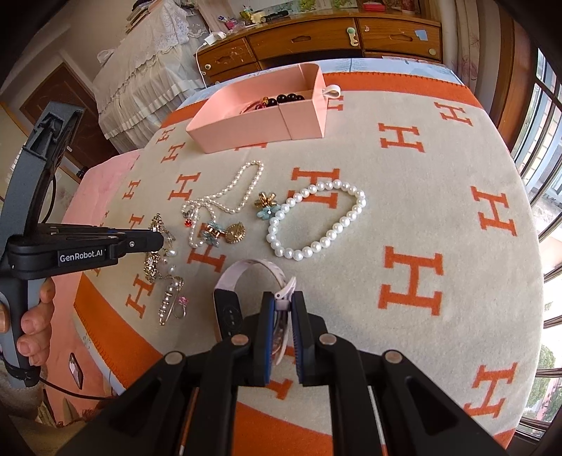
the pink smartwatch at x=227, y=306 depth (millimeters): 141
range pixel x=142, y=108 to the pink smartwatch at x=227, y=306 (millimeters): 1674
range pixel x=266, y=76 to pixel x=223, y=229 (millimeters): 247
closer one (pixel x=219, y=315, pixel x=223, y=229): pixel x=219, y=315
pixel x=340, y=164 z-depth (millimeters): 187
